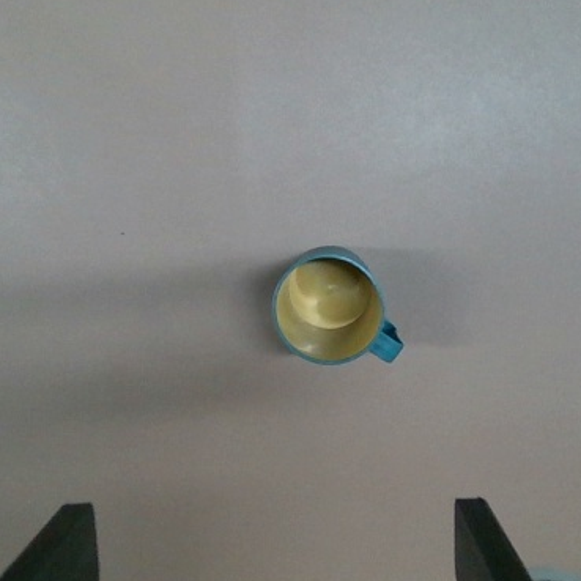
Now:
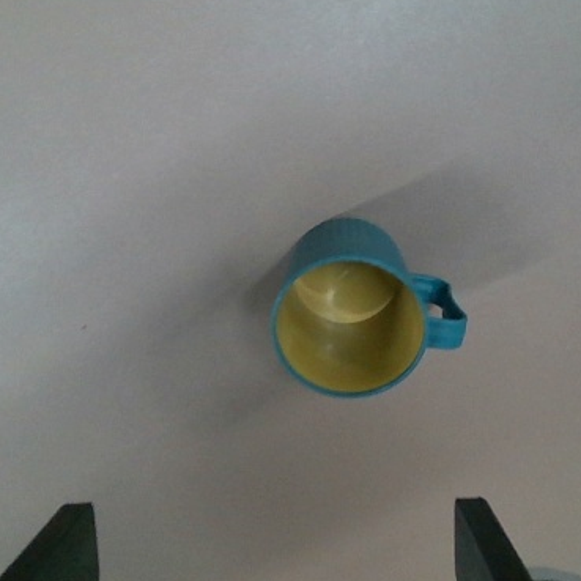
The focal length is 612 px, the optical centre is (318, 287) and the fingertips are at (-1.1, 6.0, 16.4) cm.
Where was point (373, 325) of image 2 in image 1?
[341, 331]
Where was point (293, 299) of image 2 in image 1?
[287, 292]
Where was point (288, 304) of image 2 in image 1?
[284, 291]
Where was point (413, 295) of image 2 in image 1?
[378, 303]
